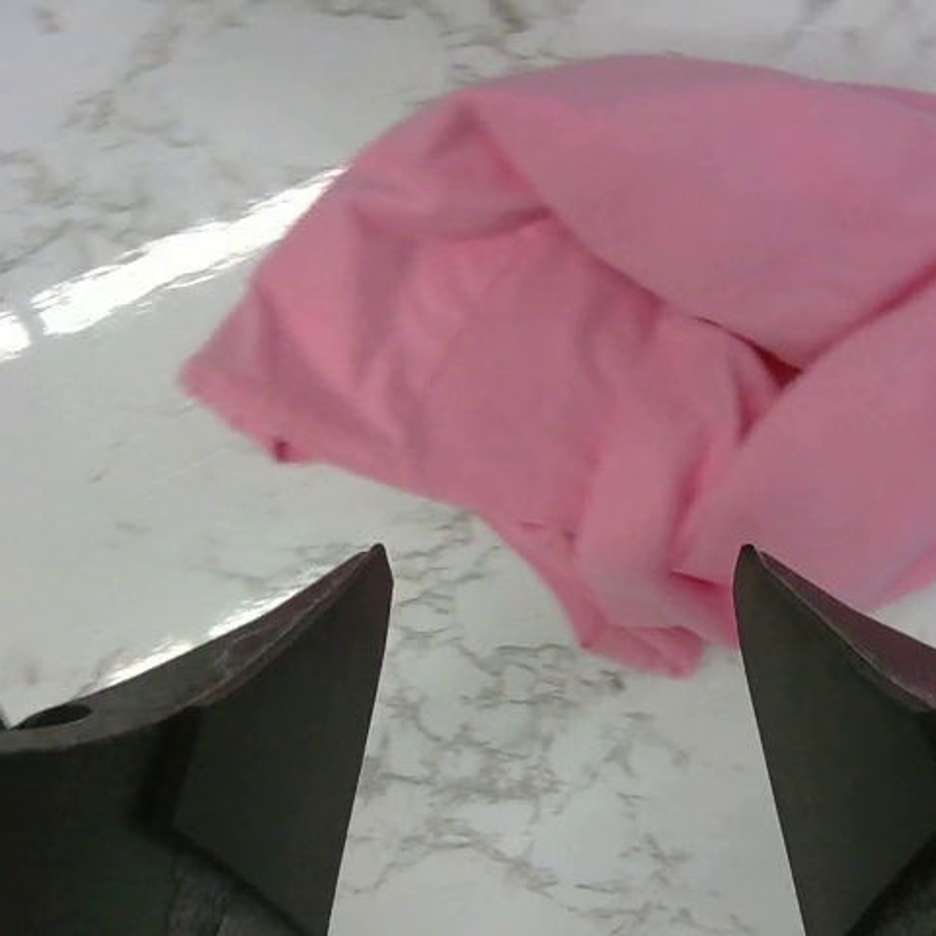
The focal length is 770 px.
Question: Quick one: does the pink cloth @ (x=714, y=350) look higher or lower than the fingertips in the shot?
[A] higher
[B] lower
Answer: [A]

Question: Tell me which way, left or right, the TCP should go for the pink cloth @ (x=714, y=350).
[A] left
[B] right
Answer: [B]

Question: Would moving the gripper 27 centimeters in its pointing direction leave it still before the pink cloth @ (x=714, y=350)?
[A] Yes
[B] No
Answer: [B]

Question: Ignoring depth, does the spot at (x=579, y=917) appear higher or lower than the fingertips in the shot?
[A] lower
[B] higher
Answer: [A]

